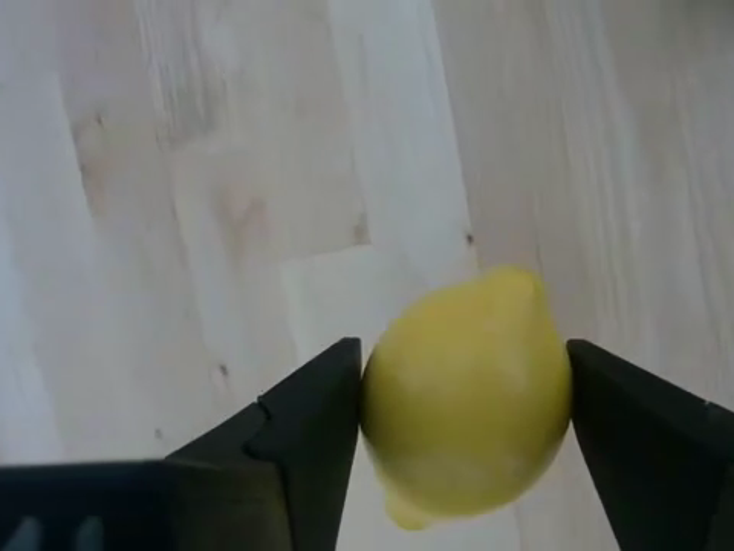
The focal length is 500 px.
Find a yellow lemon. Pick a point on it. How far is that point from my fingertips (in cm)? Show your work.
Where the fingertips would meet: at (472, 367), depth ≈ 11.0 cm
Yellow lemon: at (468, 374), depth ≈ 8.4 cm
Ahead = object depth - fingertip depth = 8.4 - 11.0 = -2.6 cm
Right of the fingertips ≈ -0.3 cm
Down from the fingertips ≈ -0.3 cm
Total distance = √(ahead² + right² + down²) = √((-2.6)² + (-0.3)² + (-0.3)²) = 2.6 cm
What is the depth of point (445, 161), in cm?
21.9
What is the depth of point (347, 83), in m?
0.223
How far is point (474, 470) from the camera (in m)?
0.084
